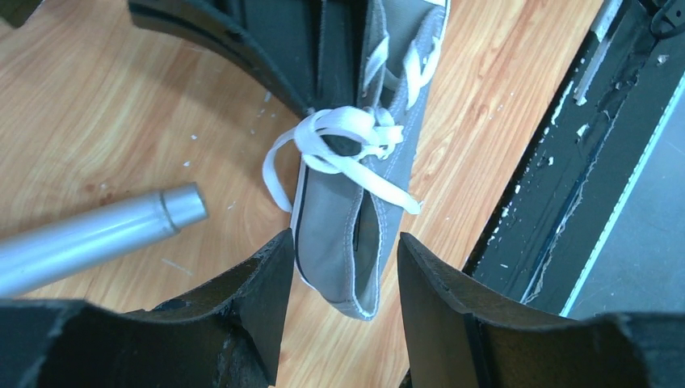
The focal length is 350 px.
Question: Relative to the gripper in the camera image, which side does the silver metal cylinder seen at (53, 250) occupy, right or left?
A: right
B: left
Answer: B

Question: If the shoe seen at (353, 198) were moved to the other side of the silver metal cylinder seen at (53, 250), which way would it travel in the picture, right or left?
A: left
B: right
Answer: A

